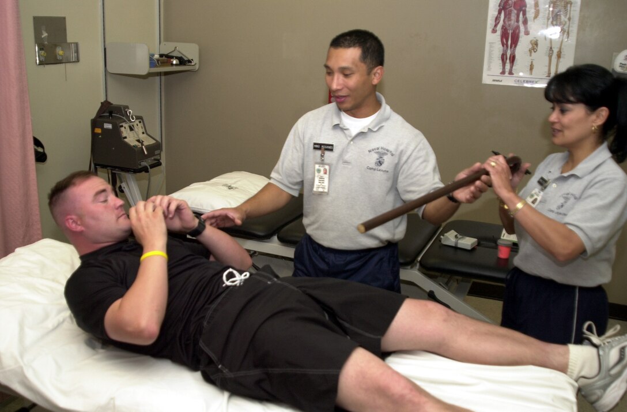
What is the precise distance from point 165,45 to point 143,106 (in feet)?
1.40

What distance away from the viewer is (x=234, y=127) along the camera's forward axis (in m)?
3.80

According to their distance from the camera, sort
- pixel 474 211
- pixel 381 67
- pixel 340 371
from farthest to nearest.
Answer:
1. pixel 474 211
2. pixel 381 67
3. pixel 340 371

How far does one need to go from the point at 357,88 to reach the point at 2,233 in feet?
5.62

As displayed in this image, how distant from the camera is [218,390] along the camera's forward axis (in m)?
1.53

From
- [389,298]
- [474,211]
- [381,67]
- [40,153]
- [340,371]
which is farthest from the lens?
[474,211]

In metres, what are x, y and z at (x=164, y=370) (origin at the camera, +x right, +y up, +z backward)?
(-0.43, -0.47, -1.60)

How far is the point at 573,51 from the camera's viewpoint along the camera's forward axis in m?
3.07

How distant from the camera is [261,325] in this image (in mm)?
1515

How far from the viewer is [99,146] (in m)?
2.92

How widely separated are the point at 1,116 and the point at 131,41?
125cm

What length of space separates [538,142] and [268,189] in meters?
1.80

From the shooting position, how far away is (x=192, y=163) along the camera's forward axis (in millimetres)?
3967

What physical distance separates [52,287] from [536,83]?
268cm

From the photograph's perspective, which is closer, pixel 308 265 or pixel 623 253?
pixel 308 265

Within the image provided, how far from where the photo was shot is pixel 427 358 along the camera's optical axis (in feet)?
5.40

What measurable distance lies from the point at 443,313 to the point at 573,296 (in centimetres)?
44

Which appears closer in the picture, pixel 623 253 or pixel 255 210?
pixel 255 210

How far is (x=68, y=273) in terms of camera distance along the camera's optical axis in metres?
2.09

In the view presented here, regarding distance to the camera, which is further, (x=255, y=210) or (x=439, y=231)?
(x=439, y=231)

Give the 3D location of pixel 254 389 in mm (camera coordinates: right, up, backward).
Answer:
(-156, -485, -1468)

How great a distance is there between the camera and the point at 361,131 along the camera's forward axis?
205 centimetres

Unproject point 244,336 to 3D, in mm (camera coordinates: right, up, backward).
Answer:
(-188, -354, -1506)
